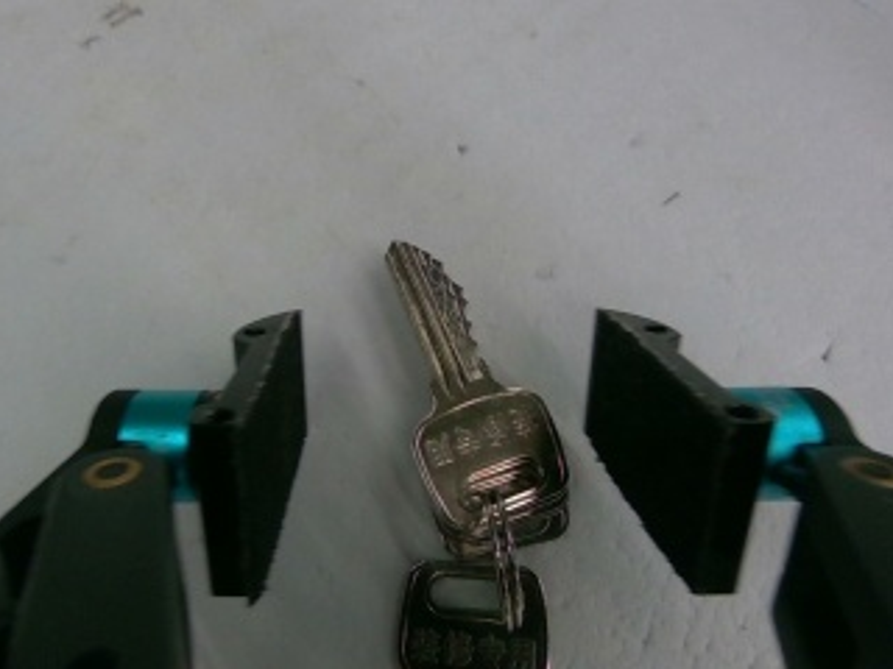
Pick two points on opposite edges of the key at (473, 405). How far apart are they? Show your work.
Real span ≈ 5.5 cm
Opposite edges: (421, 249), (519, 543)
Apparent span = √((519 - 421)² + (543 - 249)²) = 310 px
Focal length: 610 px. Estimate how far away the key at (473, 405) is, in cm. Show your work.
Depth = focal length × real span / apparent span = 610 × 5.5 / 310 = 10.8 cm
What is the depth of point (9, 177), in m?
0.12
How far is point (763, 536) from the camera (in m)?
0.09
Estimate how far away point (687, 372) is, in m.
0.07
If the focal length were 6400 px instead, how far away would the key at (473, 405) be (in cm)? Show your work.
Depth = focal length × real span / apparent span = 6400 × 5.5 / 310 = 113.5 cm
